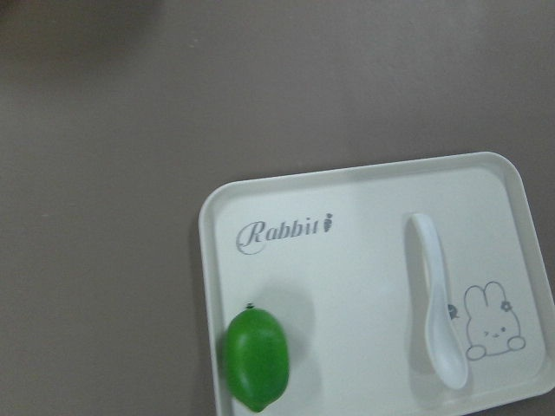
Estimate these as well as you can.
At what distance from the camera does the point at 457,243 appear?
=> Approximately 37.7 cm
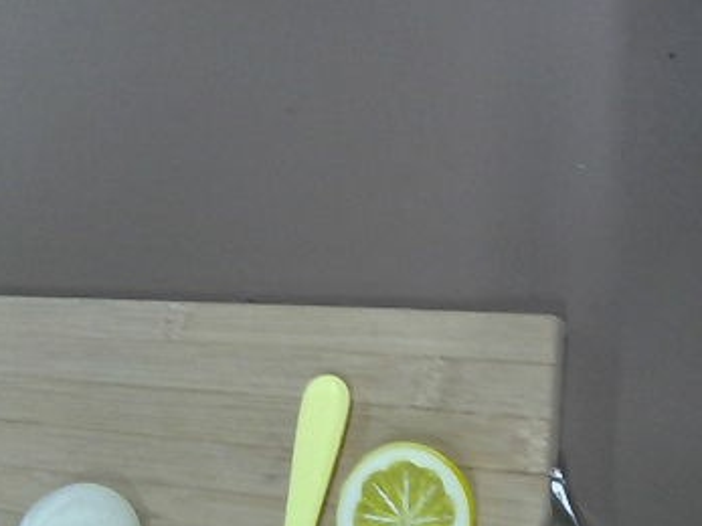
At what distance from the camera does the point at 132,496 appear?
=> Approximately 44.5 cm
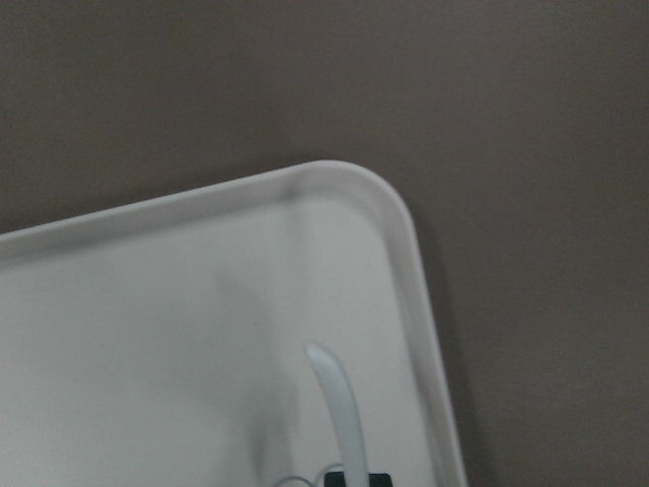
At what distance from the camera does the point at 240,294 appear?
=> Approximately 19.1 cm
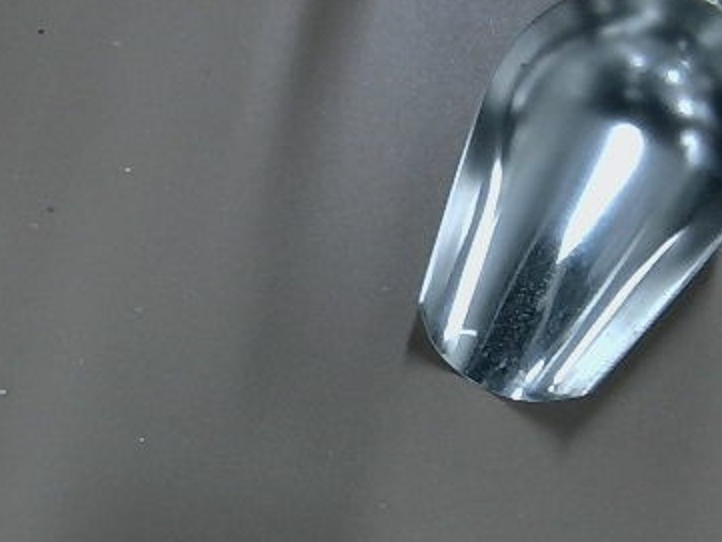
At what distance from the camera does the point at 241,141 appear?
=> Approximately 36.2 cm
